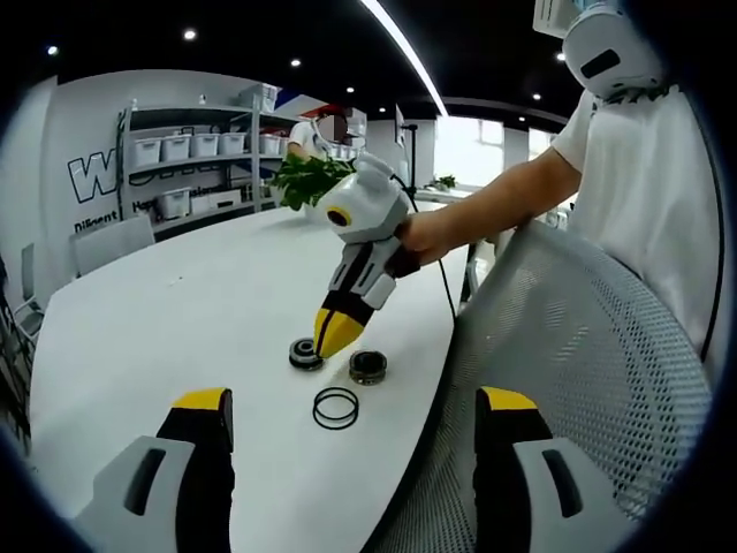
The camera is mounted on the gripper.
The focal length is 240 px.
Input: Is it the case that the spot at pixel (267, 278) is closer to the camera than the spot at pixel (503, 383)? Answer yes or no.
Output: No.
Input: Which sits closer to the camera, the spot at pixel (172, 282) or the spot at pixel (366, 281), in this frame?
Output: The spot at pixel (366, 281).
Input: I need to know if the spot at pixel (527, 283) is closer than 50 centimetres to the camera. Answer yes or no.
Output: Yes.
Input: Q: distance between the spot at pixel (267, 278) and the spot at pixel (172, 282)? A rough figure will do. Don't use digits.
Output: Twenty-seven centimetres.
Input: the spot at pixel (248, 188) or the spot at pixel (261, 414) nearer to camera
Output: The spot at pixel (261, 414).
